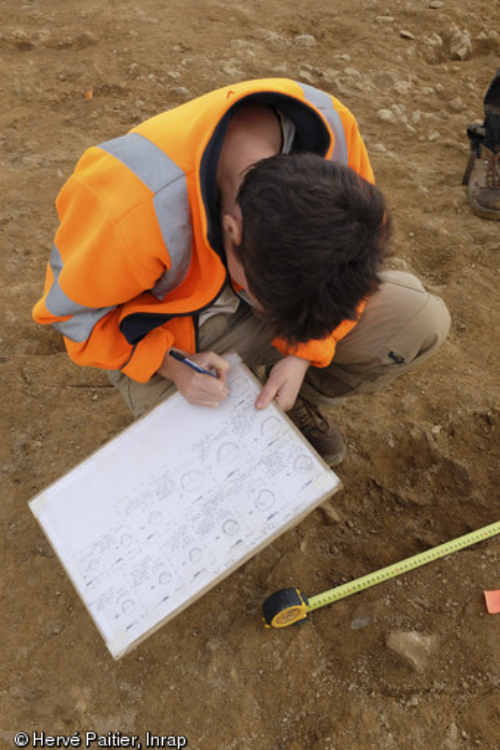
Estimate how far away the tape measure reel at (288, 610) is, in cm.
175.9
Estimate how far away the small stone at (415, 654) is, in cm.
171.1
